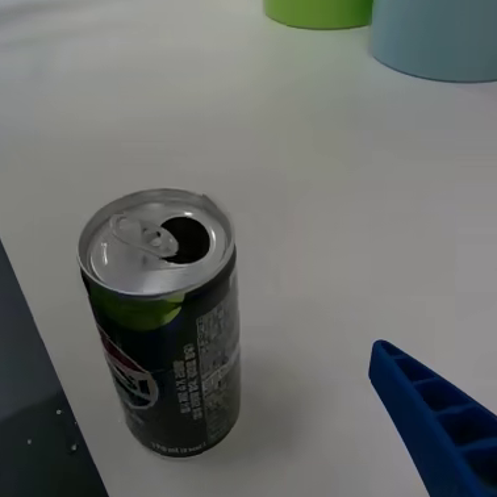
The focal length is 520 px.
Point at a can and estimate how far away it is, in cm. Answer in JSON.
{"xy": [162, 317], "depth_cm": 15.8}
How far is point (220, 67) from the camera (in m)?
0.51
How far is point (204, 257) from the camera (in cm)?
16.7
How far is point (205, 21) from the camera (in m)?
0.61
